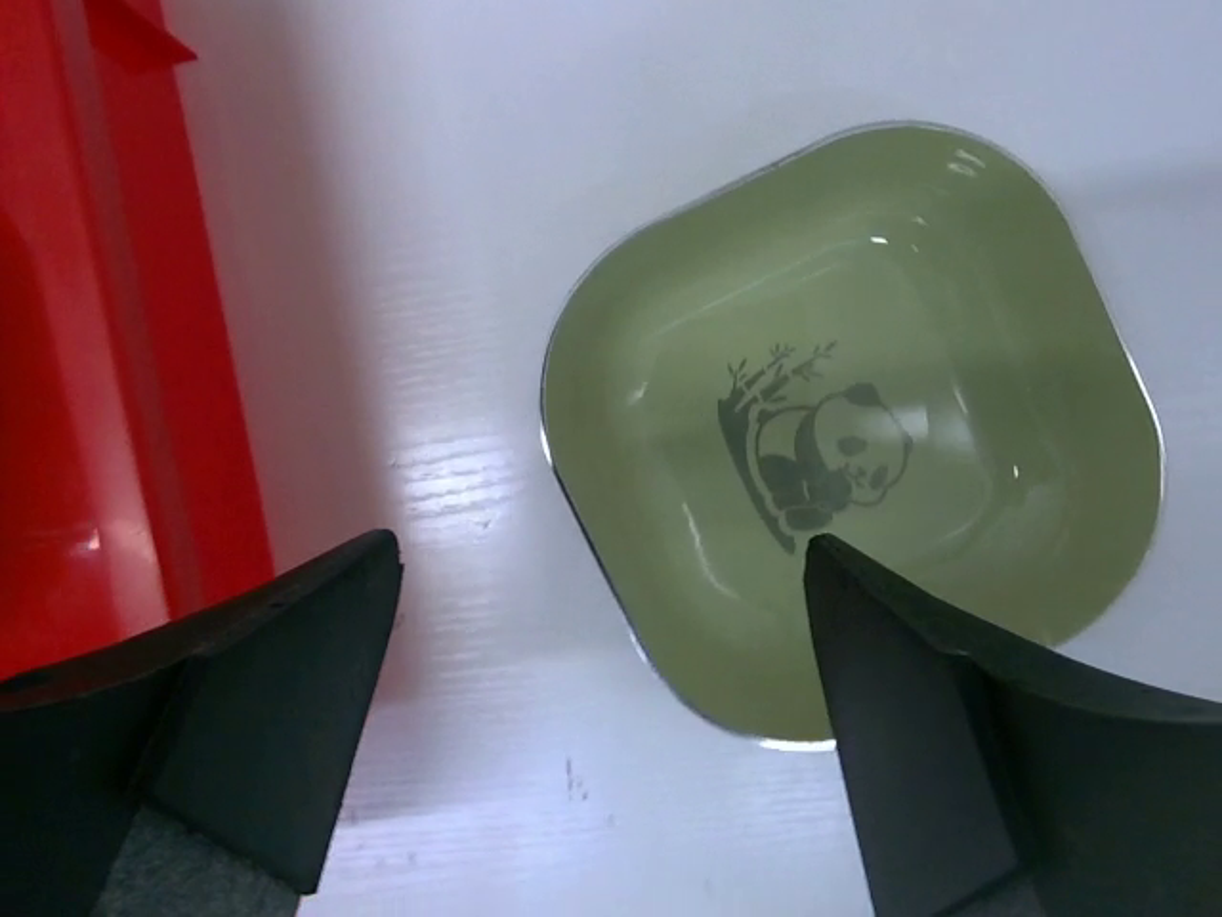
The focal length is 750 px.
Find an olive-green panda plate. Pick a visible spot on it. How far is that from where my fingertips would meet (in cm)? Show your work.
Where the fingertips would meet: at (598, 549), depth ≈ 14.9 cm
Olive-green panda plate: at (863, 344), depth ≈ 21.9 cm
Ahead = object depth - fingertip depth = 21.9 - 14.9 = 7.0 cm
Right of the fingertips ≈ 7.5 cm
Down from the fingertips ≈ -5.1 cm
Straight-line distance = √(ahead² + right² + down²) = √(7.0² + 7.5² + (-5.1)²) = 11.5 cm
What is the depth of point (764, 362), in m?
0.22
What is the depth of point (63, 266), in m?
0.14
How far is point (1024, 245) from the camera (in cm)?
21.7
